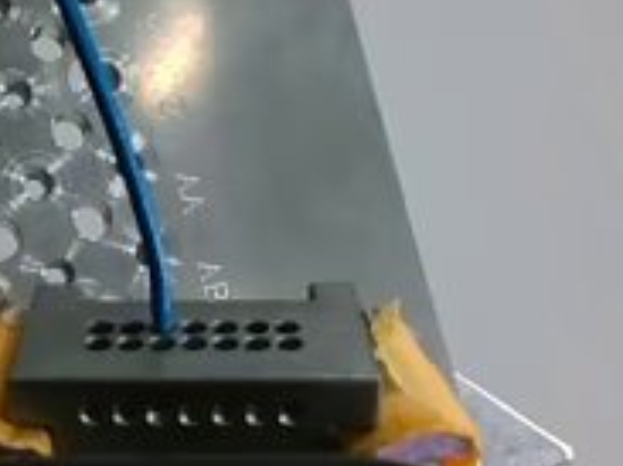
**depth of the connector near (192, 362)
Round it. Say it as you would aloud.**
Ten centimetres

**At what distance from the camera does the spot at (553, 250) appear? Round it. Say it as you would aloud.**
Twenty-seven centimetres

**What's the depth of the spot at (62, 205) in this frame? Round it. Say it as you would aloud.**
Twenty-one centimetres

